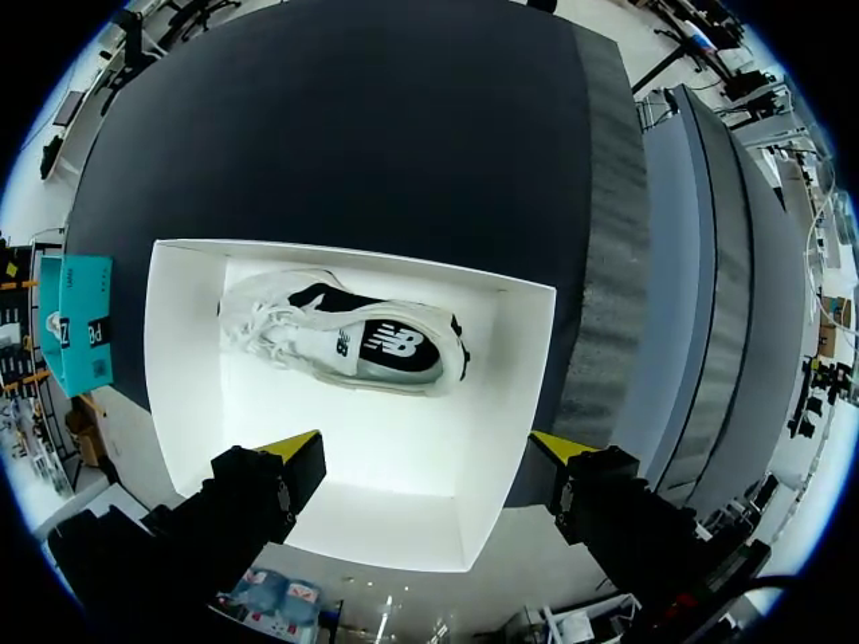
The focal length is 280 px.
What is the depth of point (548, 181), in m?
0.314
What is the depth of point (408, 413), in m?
0.342
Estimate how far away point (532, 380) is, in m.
0.206
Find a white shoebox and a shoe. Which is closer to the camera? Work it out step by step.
White shoebox: at (410, 497), depth ≈ 35.0 cm
Shoe: at (299, 321), depth ≈ 24.3 cm
Compare the depths: 24.3 < 35.0
Closer: shoe
